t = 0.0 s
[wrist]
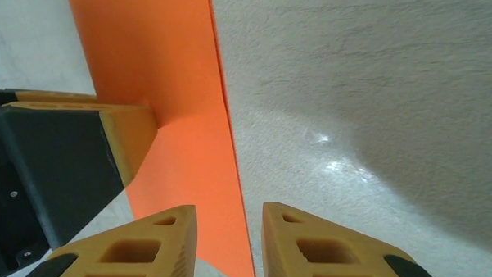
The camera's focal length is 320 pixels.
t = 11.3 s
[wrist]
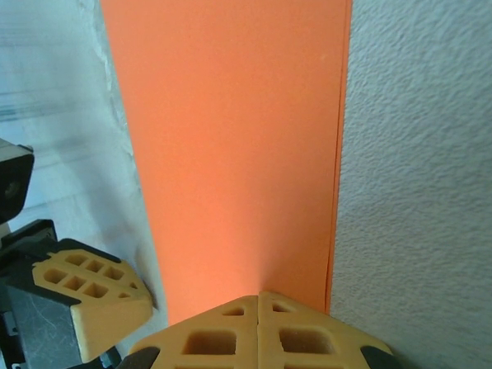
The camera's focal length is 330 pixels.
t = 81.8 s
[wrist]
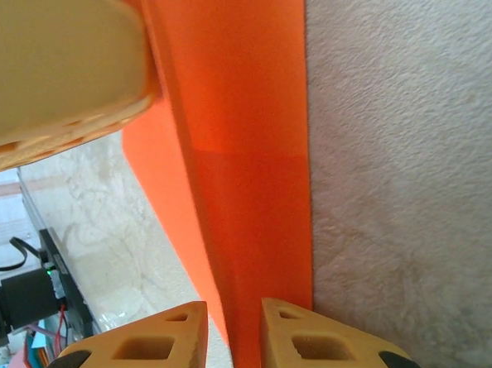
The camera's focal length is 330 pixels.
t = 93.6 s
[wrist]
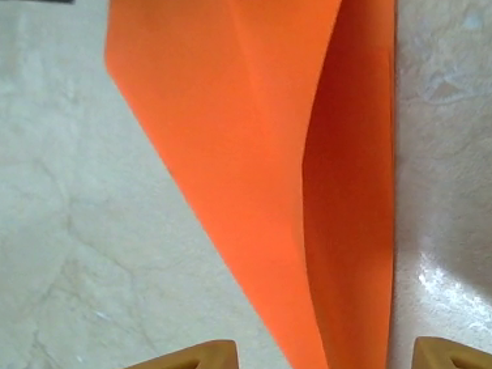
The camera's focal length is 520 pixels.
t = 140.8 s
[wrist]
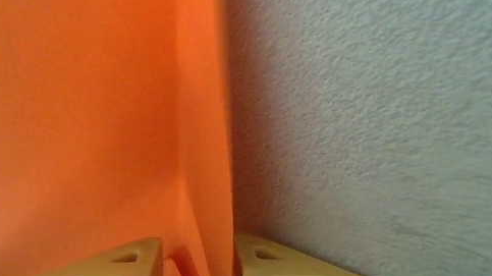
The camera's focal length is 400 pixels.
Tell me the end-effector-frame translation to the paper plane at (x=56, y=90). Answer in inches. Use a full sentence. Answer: Your fingertips get to the paper plane at (x=56, y=90) if you move the hand 1.4 inches left, 1.3 inches up and 0.9 inches forward.
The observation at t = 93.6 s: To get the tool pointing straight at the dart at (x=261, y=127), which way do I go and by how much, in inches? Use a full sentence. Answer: The sideways and vertical offset from the gripper's axis to the dart at (x=261, y=127) is 0.7 inches left and 0.9 inches up.
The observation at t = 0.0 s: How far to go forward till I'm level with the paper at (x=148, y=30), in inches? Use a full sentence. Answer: The paper at (x=148, y=30) lies ahead of the gripper tips, along the gripper axis, by 3.3 inches.
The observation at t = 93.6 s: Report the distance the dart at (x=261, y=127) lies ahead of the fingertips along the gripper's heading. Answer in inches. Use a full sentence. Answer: The gripper's remaining advance to be level with the dart at (x=261, y=127) is 2.2 inches.
